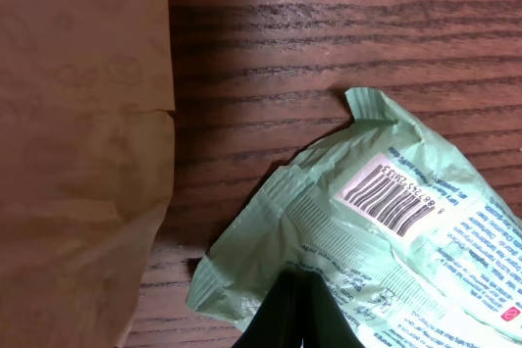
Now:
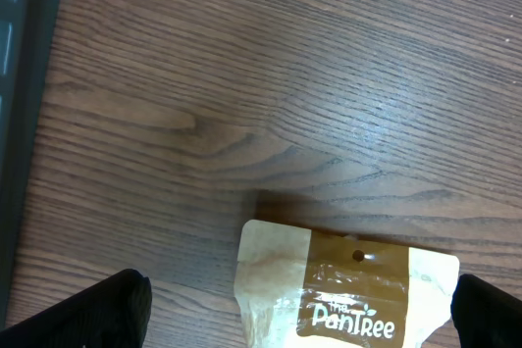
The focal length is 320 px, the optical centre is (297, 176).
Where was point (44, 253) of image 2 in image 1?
out of view
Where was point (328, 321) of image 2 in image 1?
out of view
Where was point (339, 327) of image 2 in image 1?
out of view
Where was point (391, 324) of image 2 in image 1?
out of view
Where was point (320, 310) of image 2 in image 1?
out of view
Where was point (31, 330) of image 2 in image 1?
on the gripper
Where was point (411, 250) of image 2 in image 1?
out of view
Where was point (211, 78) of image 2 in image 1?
out of view
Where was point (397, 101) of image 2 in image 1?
out of view
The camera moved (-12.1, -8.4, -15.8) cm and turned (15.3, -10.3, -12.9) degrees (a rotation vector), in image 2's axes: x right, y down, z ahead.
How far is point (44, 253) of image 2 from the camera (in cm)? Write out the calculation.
In image 1: out of view, so can't triangulate
Depth ≈ 22.3 cm
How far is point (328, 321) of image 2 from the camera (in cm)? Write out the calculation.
In image 1: out of view, so can't triangulate
Depth ≈ 19.2 cm
